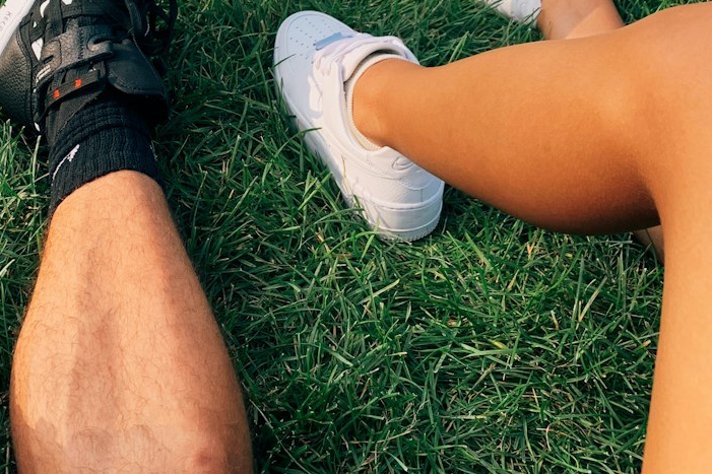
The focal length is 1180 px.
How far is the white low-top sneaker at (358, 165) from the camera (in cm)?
87.2
